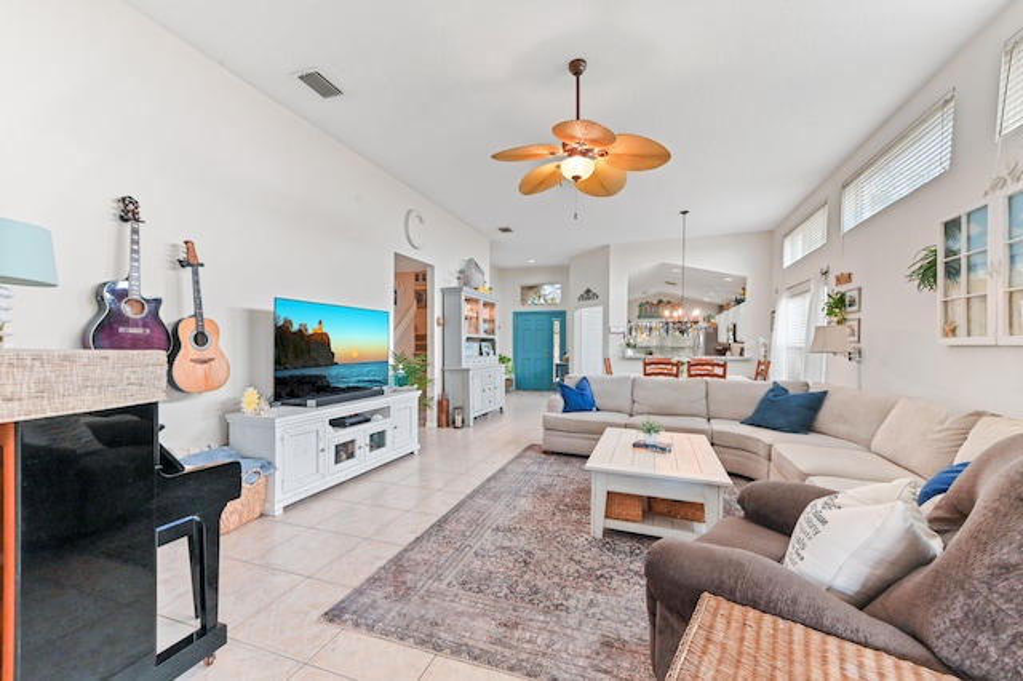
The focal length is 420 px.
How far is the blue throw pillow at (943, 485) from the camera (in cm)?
164.0
